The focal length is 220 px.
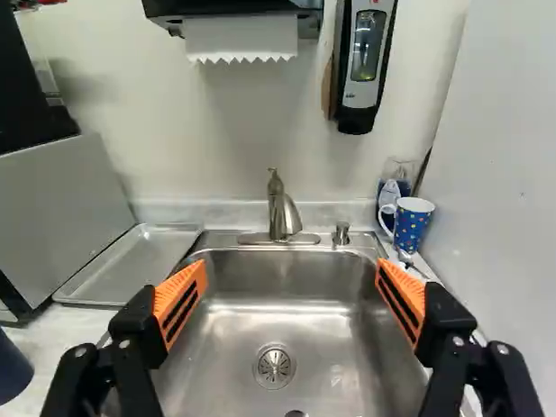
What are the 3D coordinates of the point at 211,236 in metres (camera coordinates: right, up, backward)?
(-0.215, -0.092, -0.705)

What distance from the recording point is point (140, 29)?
0.55 m

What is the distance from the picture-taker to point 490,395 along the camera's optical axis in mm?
86

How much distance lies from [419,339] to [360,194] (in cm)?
62.8

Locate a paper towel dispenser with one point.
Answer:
(236, 0)

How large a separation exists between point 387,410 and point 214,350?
1.421ft

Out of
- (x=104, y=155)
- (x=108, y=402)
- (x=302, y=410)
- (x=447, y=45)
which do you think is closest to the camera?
(x=108, y=402)

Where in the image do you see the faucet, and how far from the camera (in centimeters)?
[279,213], 43.7 centimeters

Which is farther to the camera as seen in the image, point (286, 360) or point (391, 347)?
point (286, 360)

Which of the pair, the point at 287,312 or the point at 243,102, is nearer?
the point at 243,102

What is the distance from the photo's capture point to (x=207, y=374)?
53.0cm

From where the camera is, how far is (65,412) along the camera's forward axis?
3.01 inches

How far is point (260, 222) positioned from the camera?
29.13 inches

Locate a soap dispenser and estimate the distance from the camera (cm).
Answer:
(364, 58), 45.9 cm

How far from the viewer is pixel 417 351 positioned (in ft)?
0.37

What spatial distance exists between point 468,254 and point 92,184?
90.9cm

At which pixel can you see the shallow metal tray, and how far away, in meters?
(132,259), 0.614 meters

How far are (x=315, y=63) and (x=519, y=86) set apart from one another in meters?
0.41

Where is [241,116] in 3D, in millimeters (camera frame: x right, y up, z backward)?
(-103, 260, -624)

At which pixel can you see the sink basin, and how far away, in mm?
(236, 320), 649 mm

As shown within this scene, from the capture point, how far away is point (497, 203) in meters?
0.35

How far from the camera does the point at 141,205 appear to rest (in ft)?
2.46
